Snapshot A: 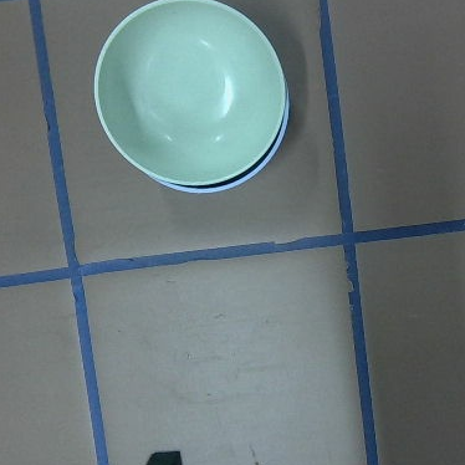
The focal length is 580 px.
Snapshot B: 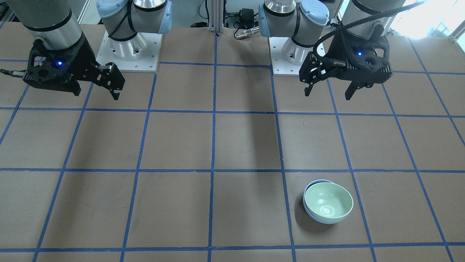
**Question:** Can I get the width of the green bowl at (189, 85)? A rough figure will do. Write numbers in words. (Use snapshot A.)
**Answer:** fourteen centimetres

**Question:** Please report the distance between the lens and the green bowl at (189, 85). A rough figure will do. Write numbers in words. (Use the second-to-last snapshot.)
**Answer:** forty-eight centimetres

